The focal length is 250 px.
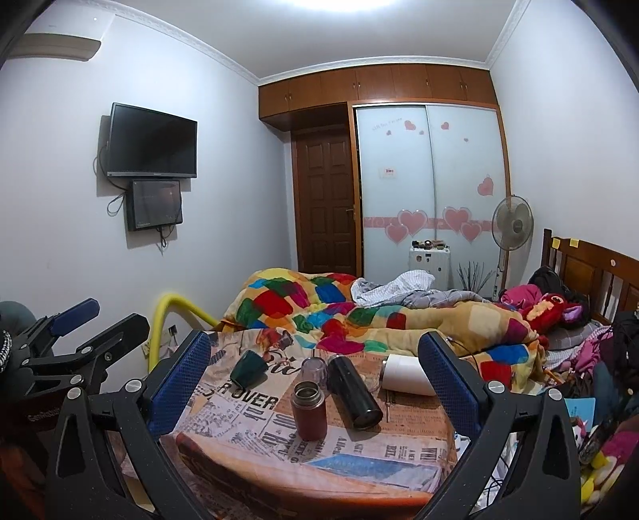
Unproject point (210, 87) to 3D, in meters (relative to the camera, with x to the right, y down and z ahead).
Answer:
(-0.856, -1.488, 1.558)

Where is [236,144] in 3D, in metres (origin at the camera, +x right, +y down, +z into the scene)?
(-0.705, -1.127, 2.049)

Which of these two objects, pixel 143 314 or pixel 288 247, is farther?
pixel 288 247

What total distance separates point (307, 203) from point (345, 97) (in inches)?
56.51

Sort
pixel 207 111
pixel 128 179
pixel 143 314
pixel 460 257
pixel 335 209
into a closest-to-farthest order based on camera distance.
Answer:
pixel 128 179 < pixel 143 314 < pixel 207 111 < pixel 460 257 < pixel 335 209

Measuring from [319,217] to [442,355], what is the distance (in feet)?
10.021

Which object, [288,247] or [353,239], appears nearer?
[353,239]

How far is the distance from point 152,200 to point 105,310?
0.682 m

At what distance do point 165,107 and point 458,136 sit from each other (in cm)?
241.6

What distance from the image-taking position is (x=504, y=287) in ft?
5.926

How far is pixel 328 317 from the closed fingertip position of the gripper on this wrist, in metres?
0.947

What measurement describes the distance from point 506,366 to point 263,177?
2.641 metres

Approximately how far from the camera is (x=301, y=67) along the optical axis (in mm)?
1969

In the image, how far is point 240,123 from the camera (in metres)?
2.053

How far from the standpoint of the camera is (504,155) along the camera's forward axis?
1623 millimetres

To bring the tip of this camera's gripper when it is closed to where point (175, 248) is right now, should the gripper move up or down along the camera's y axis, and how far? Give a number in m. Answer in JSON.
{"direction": "up", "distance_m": 0.146}

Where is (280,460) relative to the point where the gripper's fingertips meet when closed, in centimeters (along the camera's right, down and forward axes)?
(-5.7, 31.3, 20.8)

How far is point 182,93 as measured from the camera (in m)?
1.304

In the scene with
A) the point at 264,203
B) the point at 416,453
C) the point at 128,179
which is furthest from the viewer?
the point at 264,203

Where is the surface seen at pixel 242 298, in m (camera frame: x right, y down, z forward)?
(-0.328, 0.158, 1.127)

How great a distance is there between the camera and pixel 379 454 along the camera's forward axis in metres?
0.330

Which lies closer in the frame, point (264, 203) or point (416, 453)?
point (416, 453)

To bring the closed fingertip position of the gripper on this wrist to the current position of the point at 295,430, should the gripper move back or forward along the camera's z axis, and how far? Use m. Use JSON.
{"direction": "forward", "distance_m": 0.280}

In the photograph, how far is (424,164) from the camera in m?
1.967

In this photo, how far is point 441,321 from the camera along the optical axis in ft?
2.581

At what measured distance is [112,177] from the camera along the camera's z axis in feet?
2.996

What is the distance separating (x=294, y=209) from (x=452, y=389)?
3174 millimetres
